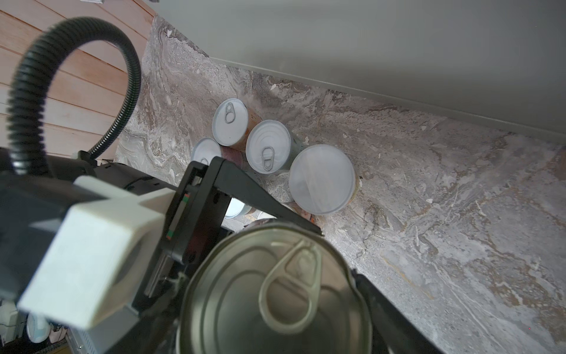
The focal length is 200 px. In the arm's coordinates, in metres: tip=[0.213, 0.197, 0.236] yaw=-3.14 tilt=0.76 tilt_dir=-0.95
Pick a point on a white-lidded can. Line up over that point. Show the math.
White-lidded can: at (321, 179)
Where the gripper would land: (266, 286)
Offset right in the image ≈ -0.005 m (measured parallel to the ground, though from here the point appears right of the landing spot)
Offset up in the image ≈ 0.060 m
Image right, in the arm's axes = (cos(yaw), sin(yaw)) = (cos(-3.14), sin(-3.14)) = (-1.000, -0.002)
Image up, in the arm's axes = (-sin(yaw), cos(yaw)) = (0.002, -1.000)
Move = offset right * image right + offset up * image up = -0.005 * (-1.000, -0.002) + 0.060 * (0.002, -1.000) = (0.005, -0.060) m
Goal = tip + move = (0.213, 0.197) + (0.005, -0.060) = (0.218, 0.137) m
Distance to move = sqrt(0.005^2 + (-0.060)^2) = 0.060 m
Lined up before the move (within 0.02 m)? 0.060 >= 0.02, so no
